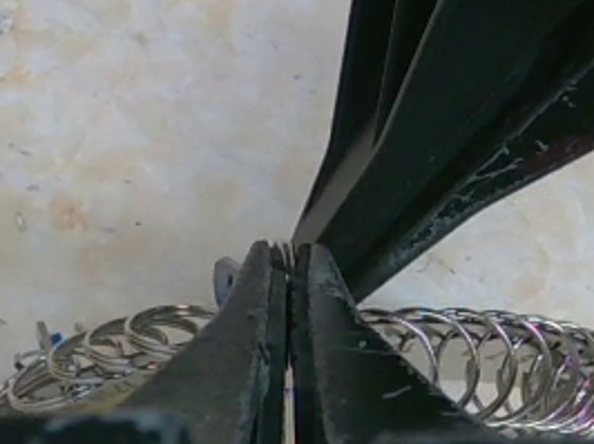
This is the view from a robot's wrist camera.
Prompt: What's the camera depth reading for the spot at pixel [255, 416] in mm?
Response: 82

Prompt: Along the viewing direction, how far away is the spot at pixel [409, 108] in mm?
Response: 134

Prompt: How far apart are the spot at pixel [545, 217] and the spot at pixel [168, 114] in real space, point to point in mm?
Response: 141

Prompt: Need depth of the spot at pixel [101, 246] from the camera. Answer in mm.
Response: 276

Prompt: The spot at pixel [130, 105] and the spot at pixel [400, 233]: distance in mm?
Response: 180

